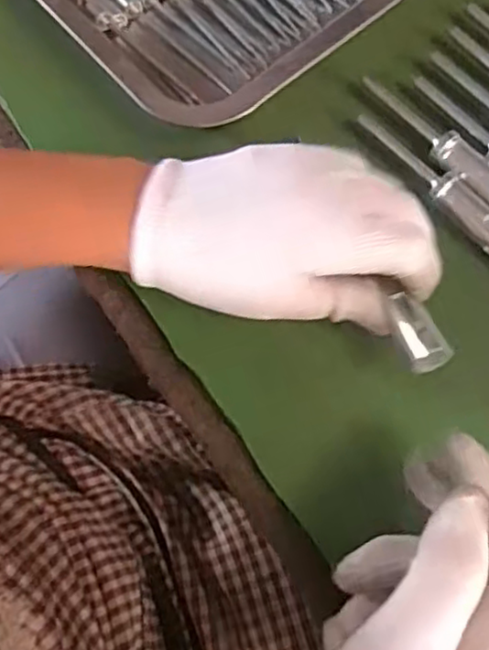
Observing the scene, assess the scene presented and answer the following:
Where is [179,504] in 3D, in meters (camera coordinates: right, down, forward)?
(-0.040, 0.110, 0.430)

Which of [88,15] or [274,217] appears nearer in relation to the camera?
[274,217]

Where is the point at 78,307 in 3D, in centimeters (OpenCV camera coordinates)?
(-11.4, -1.3, 47.2)

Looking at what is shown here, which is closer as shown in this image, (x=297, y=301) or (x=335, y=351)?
(x=297, y=301)

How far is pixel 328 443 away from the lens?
0.307 m

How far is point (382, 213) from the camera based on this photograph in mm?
264

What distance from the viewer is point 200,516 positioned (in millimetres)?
431

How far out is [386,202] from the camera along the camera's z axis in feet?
0.877

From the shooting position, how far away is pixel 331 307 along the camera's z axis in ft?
0.945

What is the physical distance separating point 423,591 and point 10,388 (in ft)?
0.939

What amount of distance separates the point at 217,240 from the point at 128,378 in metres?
0.238

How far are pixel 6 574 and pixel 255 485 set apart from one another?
115 mm

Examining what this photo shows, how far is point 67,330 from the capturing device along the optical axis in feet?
1.559

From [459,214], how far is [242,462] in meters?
0.160

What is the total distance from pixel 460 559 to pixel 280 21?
306 millimetres

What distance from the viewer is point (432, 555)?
22.4 centimetres

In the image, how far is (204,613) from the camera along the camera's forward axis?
1.271 feet

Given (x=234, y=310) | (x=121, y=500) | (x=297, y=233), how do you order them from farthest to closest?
(x=121, y=500), (x=234, y=310), (x=297, y=233)

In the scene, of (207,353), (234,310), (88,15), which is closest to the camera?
(234,310)

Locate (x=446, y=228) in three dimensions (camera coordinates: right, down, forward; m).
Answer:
(0.102, -0.049, 0.331)

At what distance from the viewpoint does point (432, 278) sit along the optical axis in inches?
10.80

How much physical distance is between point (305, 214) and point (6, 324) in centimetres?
27.9

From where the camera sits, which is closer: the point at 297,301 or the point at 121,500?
the point at 297,301
